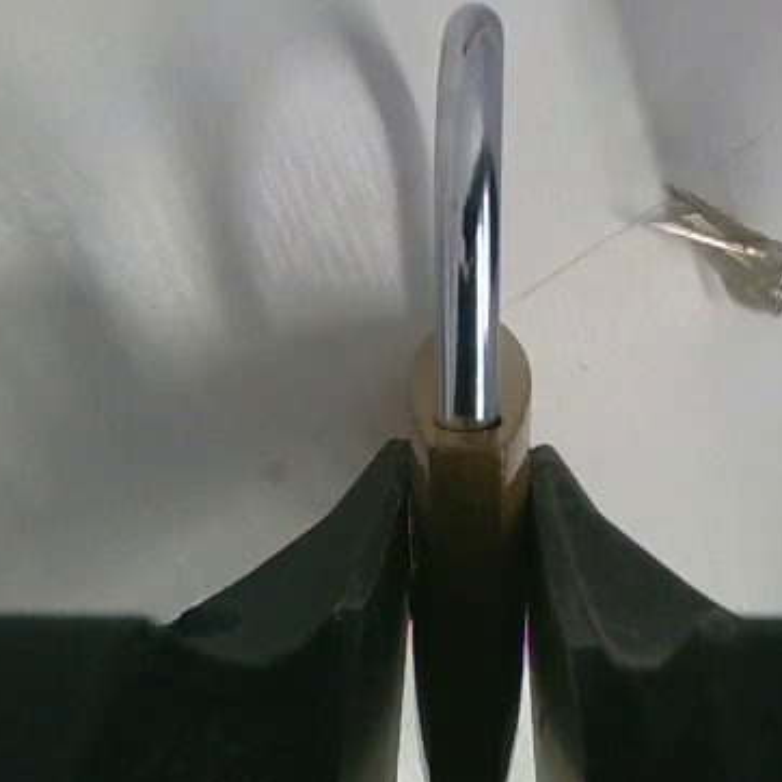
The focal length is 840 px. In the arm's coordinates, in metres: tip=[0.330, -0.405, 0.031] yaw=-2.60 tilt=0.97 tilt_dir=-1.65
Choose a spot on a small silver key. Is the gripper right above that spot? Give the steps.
Small silver key: at (737, 249)
Going straight down, the gripper lands at: (421, 446)
Gap right in the picture ≈ 0.096 m
Gap up in the picture ≈ 0.037 m
Picture right, in the arm's axes = (cos(yaw), sin(yaw)) = (cos(-2.60), sin(-2.60)) = (-0.857, -0.516)
Picture up, in the arm's axes = (-sin(yaw), cos(yaw)) = (0.516, -0.857)
Move = gap right × picture right + gap up × picture up = 0.096 × (-0.857, -0.516) + 0.037 × (0.516, -0.857) = (-0.063, -0.081) m
Goal = tip + move = (0.330, -0.405) + (-0.063, -0.081) = (0.267, -0.486) m
Distance to move = √((-0.063)² + (-0.081)²) = 0.103 m
Lined up (within 0.02 m)? 0.103 ≥ 0.02, so no
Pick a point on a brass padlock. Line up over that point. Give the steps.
Brass padlock: at (469, 420)
Going straight down, the gripper lands at: (421, 446)
Gap right in the picture ≈ -0.032 m (measured parallel to the ground, though from here the point appears right of the landing spot)
Gap up in the picture ≈ 0.018 m
Picture right, in the arm's axes = (cos(yaw), sin(yaw)) = (cos(-2.60), sin(-2.60)) = (-0.857, -0.516)
Picture up, in the arm's axes = (-sin(yaw), cos(yaw)) = (0.516, -0.857)
Move = gap right × picture right + gap up × picture up = -0.032 × (-0.857, -0.516) + 0.018 × (0.516, -0.857) = (0.037, 0.001) m
Goal = tip + move = (0.330, -0.405) + (0.037, 0.001) = (0.367, -0.404) m
Distance to move = √(0.037² + 0.001²) = 0.037 m
Lined up before moving (within 0.02 m)? 0.037 ≥ 0.02, so no
